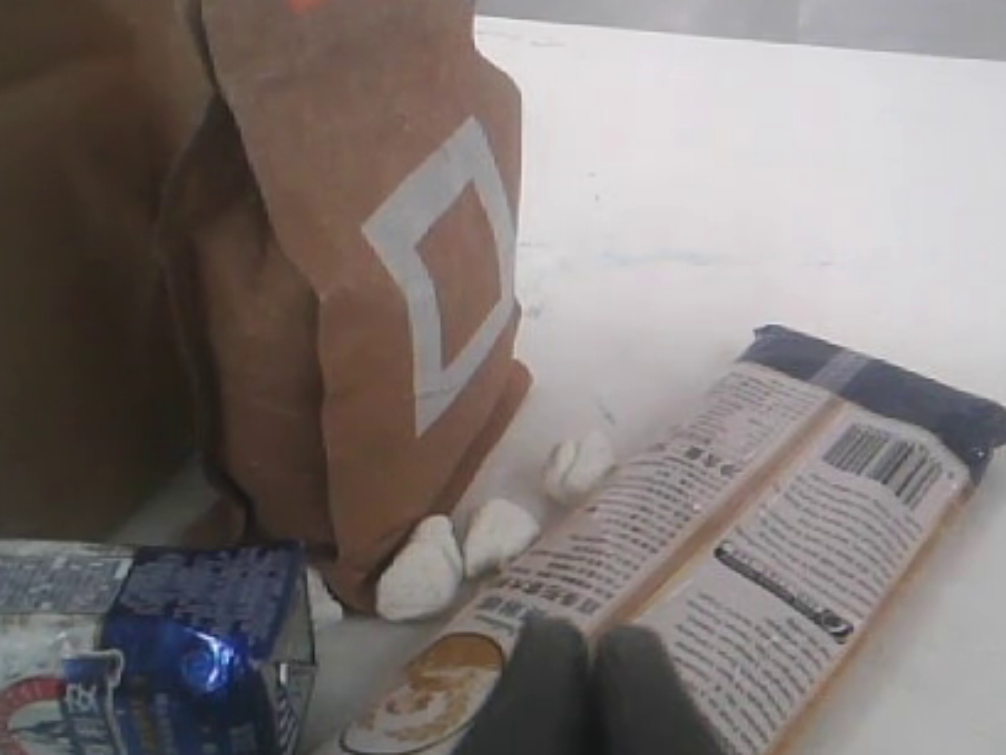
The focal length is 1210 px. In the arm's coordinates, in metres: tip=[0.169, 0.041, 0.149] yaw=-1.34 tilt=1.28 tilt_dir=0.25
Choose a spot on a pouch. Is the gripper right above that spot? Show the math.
Pouch: at (362, 222)
Spot straight below the gripper: below the image
Gap right in the image ≈ -0.057 m
Gap up in the image ≈ 0.185 m
Image right, in the arm's axes = (cos(yaw), sin(yaw)) = (cos(-1.34), sin(-1.34)) = (0.229, -0.973)
Image up, in the arm's axes = (-sin(yaw), cos(yaw)) = (0.973, 0.229)
Move = gap right × image right + gap up × image up = -0.057 × (0.229, -0.973) + 0.185 × (0.973, 0.229) = (0.167, 0.098) m
Goal = tip + move = (0.169, 0.041) + (0.167, 0.098) = (0.336, 0.139) m
Length of the move = √(0.167² + 0.098²) = 0.194 m
Lined up (within 0.02 m)? 0.194 ≥ 0.02, so no
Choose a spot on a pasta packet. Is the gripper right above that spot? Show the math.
Pasta packet: at (793, 520)
Spot straight below the gripper: below the image
Gap right in the image ≈ 0.054 m
Gap up in the image ≈ 0.181 m
Image right, in the arm's axes = (cos(yaw), sin(yaw)) = (cos(-1.34), sin(-1.34)) = (0.229, -0.973)
Image up, in the arm's axes = (-sin(yaw), cos(yaw)) = (0.973, 0.229)
Move = gap right × image right + gap up × image up = 0.054 × (0.229, -0.973) + 0.181 × (0.973, 0.229) = (0.188, -0.011) m
Goal = tip + move = (0.169, 0.041) + (0.188, -0.011) = (0.357, 0.030) m
Length of the move = √(0.188² + (-0.011)²) = 0.188 m
Lined up (within 0.02 m)? 0.188 ≥ 0.02, so no
